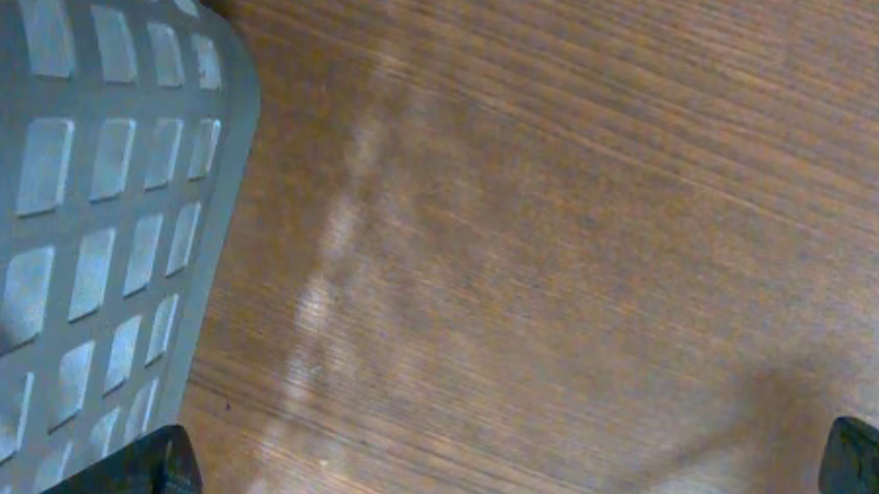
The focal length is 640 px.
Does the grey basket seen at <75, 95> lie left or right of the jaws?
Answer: left
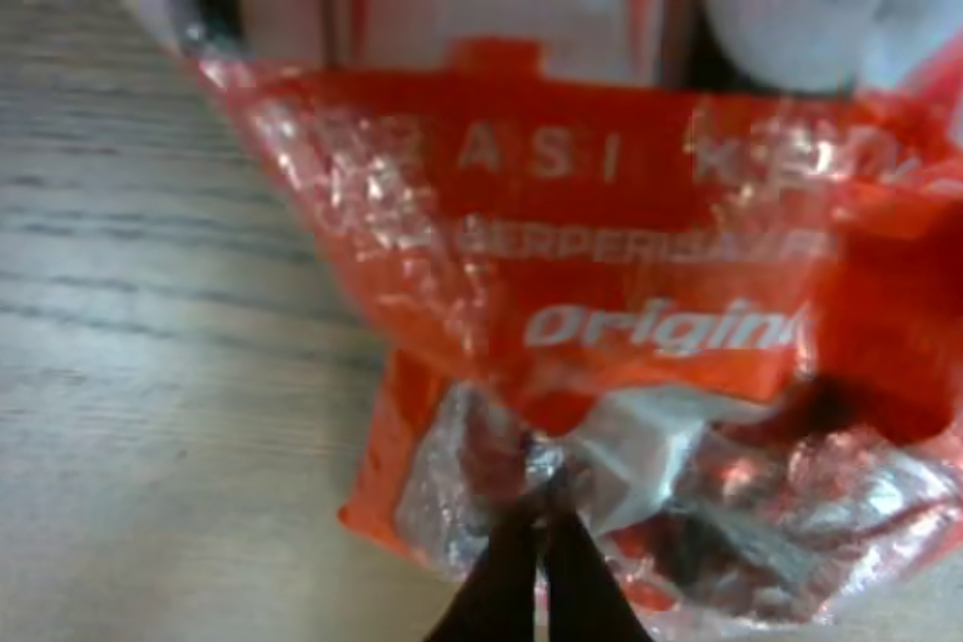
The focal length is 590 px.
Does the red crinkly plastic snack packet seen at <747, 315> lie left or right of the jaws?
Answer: right
